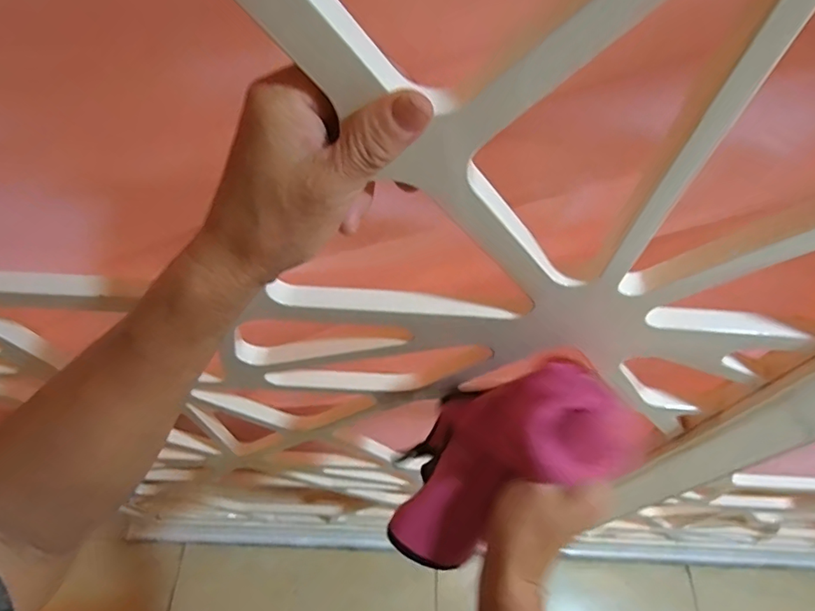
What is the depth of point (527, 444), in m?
0.303
